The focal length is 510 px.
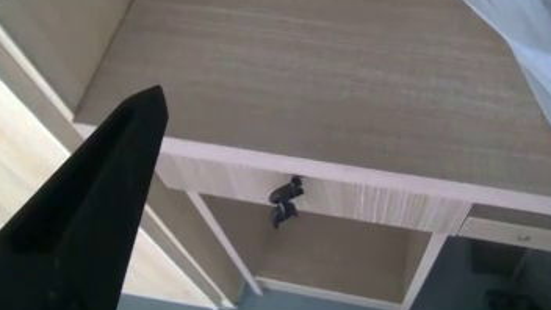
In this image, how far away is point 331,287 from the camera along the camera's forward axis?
2.866ft

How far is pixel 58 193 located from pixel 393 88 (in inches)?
12.37

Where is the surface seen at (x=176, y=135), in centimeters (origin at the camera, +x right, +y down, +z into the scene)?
(-7.2, -1.5, 38.1)

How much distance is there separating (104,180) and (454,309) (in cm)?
96.6

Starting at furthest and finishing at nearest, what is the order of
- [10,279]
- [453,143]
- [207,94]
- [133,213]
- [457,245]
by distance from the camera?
[457,245], [207,94], [453,143], [133,213], [10,279]

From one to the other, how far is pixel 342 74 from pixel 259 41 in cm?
7.4

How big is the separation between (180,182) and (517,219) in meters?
0.300

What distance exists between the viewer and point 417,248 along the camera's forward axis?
0.700 m

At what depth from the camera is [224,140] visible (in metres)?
0.374

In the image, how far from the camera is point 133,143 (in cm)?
10.9

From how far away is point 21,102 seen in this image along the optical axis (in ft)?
1.168

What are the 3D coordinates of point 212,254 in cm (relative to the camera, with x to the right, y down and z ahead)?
(-9.1, 14.7, 77.9)

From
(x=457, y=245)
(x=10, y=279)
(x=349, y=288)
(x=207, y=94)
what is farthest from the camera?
(x=457, y=245)

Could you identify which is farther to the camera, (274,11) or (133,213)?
(274,11)

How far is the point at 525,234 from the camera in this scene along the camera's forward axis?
0.426 meters

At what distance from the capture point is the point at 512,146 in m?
0.345

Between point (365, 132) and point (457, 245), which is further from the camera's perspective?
point (457, 245)

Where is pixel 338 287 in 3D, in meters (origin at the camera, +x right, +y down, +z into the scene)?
(0.110, 0.222, 0.872)

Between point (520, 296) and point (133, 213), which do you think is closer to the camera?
point (133, 213)

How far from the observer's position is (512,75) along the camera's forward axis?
0.370 metres

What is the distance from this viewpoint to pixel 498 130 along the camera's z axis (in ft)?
1.151

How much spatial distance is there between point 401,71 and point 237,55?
0.424ft

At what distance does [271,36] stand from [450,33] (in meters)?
0.143
